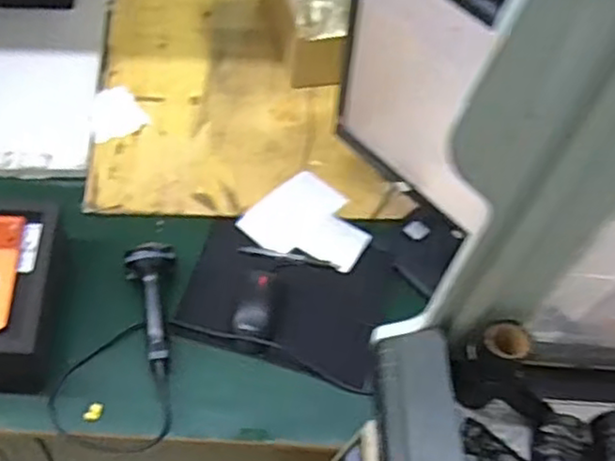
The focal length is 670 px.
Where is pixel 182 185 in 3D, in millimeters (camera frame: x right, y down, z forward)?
(-182, -63, 961)

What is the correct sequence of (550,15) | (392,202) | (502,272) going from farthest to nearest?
1. (392,202)
2. (502,272)
3. (550,15)

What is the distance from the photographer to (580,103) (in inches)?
15.04

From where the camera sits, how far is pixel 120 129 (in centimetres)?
100.8

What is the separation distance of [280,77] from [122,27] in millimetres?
288

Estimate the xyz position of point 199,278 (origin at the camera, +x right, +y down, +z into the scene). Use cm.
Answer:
(-14.7, 6.5, 89.1)

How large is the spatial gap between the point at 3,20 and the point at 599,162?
1007 mm

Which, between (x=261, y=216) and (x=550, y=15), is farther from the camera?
(x=261, y=216)

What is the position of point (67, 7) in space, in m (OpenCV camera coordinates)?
(-0.421, -0.384, 1.171)

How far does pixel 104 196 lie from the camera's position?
0.927 meters

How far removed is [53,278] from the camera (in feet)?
2.919

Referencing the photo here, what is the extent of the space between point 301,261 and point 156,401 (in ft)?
0.922

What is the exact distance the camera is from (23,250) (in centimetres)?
77.6

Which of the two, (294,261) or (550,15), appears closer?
(550,15)

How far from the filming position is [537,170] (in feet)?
1.368

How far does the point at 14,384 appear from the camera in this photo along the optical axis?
3.078 ft

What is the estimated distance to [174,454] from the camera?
139.1 centimetres

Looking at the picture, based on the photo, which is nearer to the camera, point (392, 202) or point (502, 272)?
point (502, 272)

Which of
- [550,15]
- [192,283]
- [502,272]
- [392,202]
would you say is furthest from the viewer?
[392,202]

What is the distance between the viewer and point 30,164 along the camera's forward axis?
3.087 ft

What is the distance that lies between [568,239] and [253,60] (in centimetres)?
77.3

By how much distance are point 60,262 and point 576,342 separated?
645mm

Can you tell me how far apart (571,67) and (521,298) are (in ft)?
0.671
